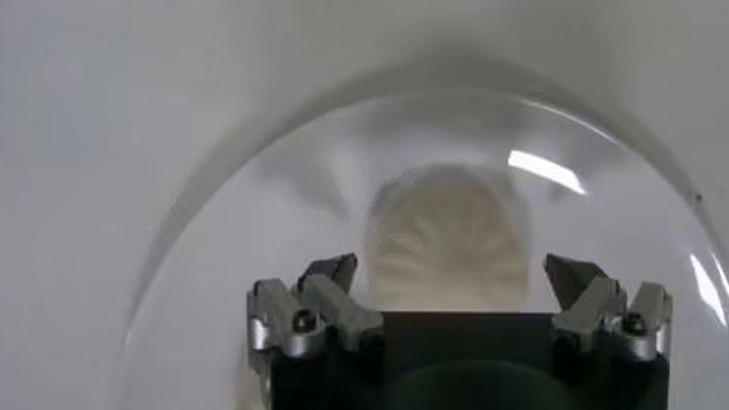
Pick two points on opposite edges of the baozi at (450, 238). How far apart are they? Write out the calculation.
True size: about 8.8 cm
Endpoints: (366, 238), (528, 238)
Size in the image = 528 - 366 = 162 px
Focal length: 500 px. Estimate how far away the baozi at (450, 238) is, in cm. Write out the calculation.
Distance from the camera = focal length * true size / size in the image = 500 * 8.8 / 162 = 27.2 cm
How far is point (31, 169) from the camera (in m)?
0.247
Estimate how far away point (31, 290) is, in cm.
24.3
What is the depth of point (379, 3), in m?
0.274
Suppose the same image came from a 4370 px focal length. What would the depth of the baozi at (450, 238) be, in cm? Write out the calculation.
Distance from the camera = focal length * true size / size in the image = 4370 * 8.8 / 162 = 237.4 cm
